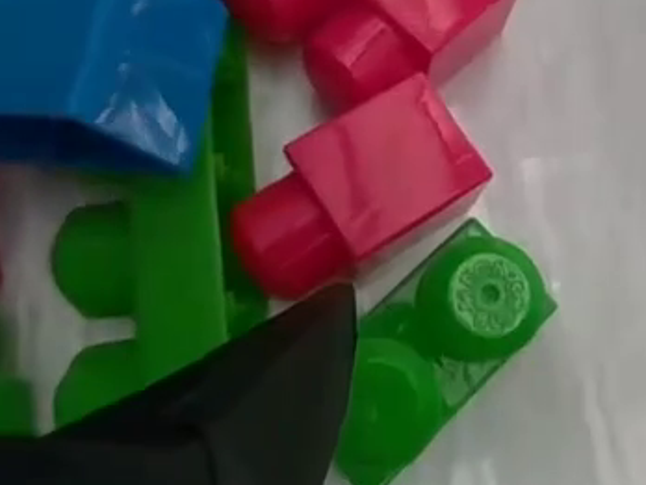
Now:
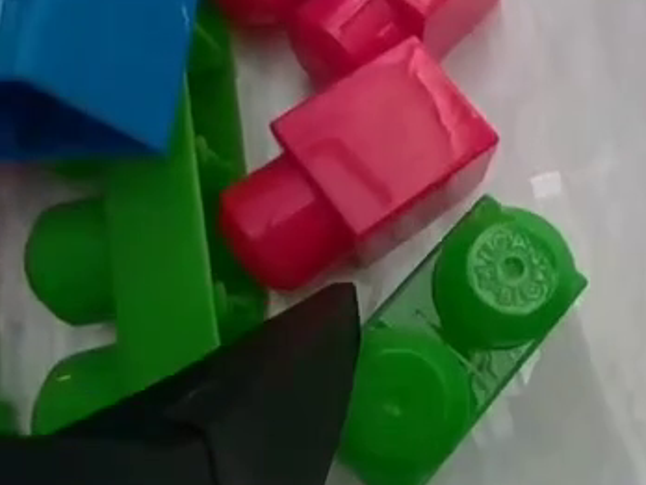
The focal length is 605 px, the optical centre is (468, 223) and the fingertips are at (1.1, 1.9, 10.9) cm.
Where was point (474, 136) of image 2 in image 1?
[470, 171]
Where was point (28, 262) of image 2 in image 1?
[54, 260]
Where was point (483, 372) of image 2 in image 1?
[456, 380]
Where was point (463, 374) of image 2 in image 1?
[437, 383]
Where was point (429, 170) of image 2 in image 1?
[427, 199]
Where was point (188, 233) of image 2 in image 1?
[204, 245]
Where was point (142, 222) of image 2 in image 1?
[162, 231]
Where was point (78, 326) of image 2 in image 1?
[98, 319]
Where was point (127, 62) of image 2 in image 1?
[159, 94]
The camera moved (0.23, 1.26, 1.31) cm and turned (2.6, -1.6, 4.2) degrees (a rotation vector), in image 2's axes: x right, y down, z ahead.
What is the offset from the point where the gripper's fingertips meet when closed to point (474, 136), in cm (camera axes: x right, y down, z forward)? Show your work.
Match in image 1: (470, 171)
Lens distortion: small
Corrected for the turn = (470, 171) rotated by (-2.6, 1.6, -4.2) degrees = (484, 198)
Disparity in y = 198 − 136 = 62 px
Pixels from centre = 198 − 223 = -25 px
Depth = (focal length × move down − pixels from centre × move ahead) ÷ disparity = (605 × 1.26 − (-25) × 1.31) ÷ 62 = (762.3 − (-32.75)) ÷ 62 = 795.05 ÷ 62 = 12.8 cm
Right of the camera = (x − centre x) × depth ÷ focal length = (474 − 468) × 12.8 ÷ 605 = 0.1 cm
Down from the camera = (y − centre y) × depth ÷ focal length = (136 − 223) × 12.8 ÷ 605 = -1.8 cm
Offset = (right, down, depth) − fingertips = (0.1, -1.8, 12.8) − (1.1, 1.9, 10.9) = (-1.0, -3.7, 1.9) cm
Between the fingers? no
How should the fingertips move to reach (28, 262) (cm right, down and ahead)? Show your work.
Match in image 1: (54, 260)
Lens distortion: small
Corrected for the turn = (54, 260) rotated by (-2.6, 1.6, -4.2) degrees = (81, 316)
Disparity in y = 316 − 262 = 54 px
Pixels from centre = 316 − 223 = 93 px
Depth = (focal length × move down − pixels from centre × move ahead) ÷ disparity = (605 × 1.26 − 93 × 1.31) ÷ 54 = (762.3 − 121.83) ÷ 54 = 640.47 ÷ 54 = 11.9 cm
Right of the camera = (x − centre x) × depth ÷ focal length = (28 − 468) × 11.9 ÷ 605 = -8.7 cm
Down from the camera = (y − centre y) × depth ÷ focal length = (262 − 223) × 11.9 ÷ 605 = 0.8 cm
Offset = (right, down, depth) − fingertips = (-8.7, 0.8, 11.9) − (1.1, 1.9, 10.9) = (-9.8, -1.1, 1.0) cm
Between the fingers? no
